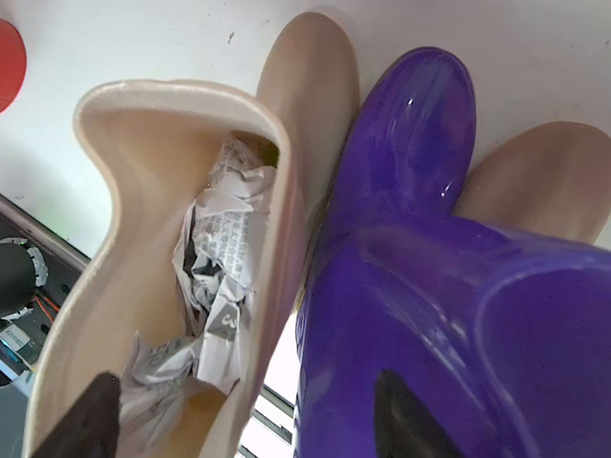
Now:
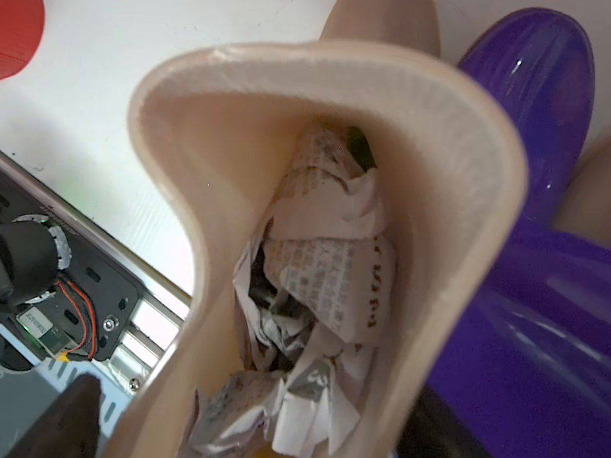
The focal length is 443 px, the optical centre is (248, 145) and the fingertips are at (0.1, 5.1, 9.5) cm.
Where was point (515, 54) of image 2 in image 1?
[411, 84]
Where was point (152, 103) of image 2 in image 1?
[87, 114]
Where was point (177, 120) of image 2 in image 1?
[109, 127]
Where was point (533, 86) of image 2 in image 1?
[425, 108]
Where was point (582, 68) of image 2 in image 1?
[464, 93]
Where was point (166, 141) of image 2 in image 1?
[103, 143]
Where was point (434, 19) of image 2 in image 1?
[353, 58]
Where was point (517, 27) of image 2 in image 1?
[411, 62]
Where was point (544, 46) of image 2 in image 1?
[431, 77]
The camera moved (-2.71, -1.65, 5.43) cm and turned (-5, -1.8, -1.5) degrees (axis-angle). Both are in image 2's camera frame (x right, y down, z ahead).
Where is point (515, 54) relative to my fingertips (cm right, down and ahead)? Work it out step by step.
Same point in image 1: (411, 84)
Lens distortion: small
Corrected for the turn = (411, 84) rotated by (5, 1.8, 1.5) degrees = (432, 48)
Disparity in x = 432 - 515 = -83 px
Pixels from centre = 432 - 248 = 184 px
Depth = (focal length × move right - pixels from centre × move ahead) / disparity = (443 × (-2.71) - 184 × 5.43) / (-83) = (-1200.53 - 999.12) / (-83) = -2199.65 / (-83) = 26.5 cm
Right of the camera ≈ 16.1 cm
Down from the camera ≈ -5.1 cm
From the fingertips = (right, down, depth) - fingertips = (16.1, -5.1, 26.5) - (0.1, 5.1, 9.5) = (16.0, -10.2, 17.0) cm
Between the fingers? no
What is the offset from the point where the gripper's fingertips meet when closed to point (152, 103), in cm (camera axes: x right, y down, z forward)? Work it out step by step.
Same point in image 1: (87, 114)
Lens distortion: small
Corrected for the turn = (87, 114) rotated by (5, 1.8, 1.5) degrees = (102, 71)
Disparity in x = 102 - 152 = -50 px
Pixels from centre = 102 - 248 = -146 px
Depth = (focal length × move right - pixels from centre × move ahead) / disparity = (443 × (-2.71) - (-146) × 5.43) / (-50) = (-1200.53 - (-792.78)) / (-50) = -407.75 / (-50) = 8.2 cm
Right of the camera = (x - centre x) × depth / focal length = (152 - 248) × 8.2 / 443 = -1.8 cm
Down from the camera = (y - centre y) × depth / focal length = (103 - 145) × 8.2 / 443 = -0.8 cm
From the fingertips = (right, down, depth) - fingertips = (-1.8, -0.8, 8.2) - (0.1, 5.1, 9.5) = (-1.9, -5.9, -1.3) cm
Between the fingers? no
